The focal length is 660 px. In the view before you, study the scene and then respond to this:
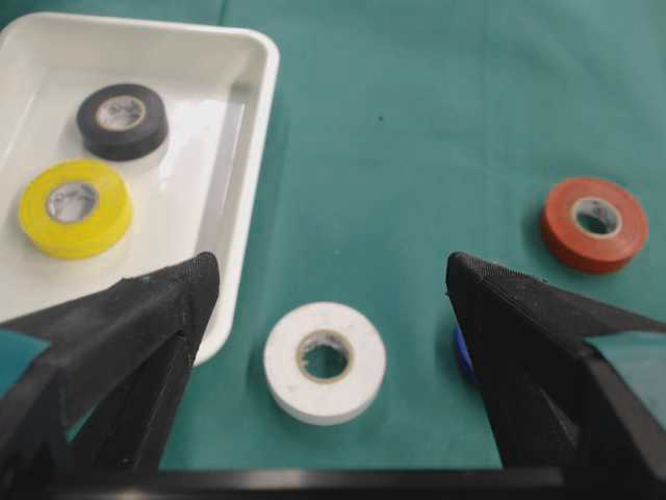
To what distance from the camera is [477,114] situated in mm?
553

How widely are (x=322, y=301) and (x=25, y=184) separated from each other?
241 millimetres

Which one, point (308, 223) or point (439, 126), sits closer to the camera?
point (308, 223)

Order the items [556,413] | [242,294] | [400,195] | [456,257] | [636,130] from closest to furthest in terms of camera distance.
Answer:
[556,413], [456,257], [242,294], [400,195], [636,130]

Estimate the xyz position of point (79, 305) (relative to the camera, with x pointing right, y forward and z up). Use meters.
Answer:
(-0.044, 0.120, -0.011)

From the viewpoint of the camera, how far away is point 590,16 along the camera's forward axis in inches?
24.62

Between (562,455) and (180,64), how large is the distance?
49.8 cm

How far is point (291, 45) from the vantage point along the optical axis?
58.6cm

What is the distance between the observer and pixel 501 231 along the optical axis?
491 millimetres

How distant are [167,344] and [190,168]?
1.257 feet

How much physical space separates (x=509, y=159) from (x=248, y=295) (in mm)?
237

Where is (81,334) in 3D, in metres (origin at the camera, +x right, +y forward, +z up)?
(-0.038, 0.106, -0.014)

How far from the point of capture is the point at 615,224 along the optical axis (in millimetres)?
479

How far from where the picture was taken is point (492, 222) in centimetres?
49.6

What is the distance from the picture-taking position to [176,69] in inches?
21.81

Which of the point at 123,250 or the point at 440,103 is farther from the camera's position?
the point at 440,103

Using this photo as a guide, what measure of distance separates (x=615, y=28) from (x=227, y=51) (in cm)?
36.4

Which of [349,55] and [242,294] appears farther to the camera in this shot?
[349,55]

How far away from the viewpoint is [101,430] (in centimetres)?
12.9

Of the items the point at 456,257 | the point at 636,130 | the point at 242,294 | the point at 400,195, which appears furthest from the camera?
the point at 636,130

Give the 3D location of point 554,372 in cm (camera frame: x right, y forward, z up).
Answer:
(3.5, 10.1, -1.9)

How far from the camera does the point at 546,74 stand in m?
0.58

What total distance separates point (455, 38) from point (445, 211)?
0.637ft
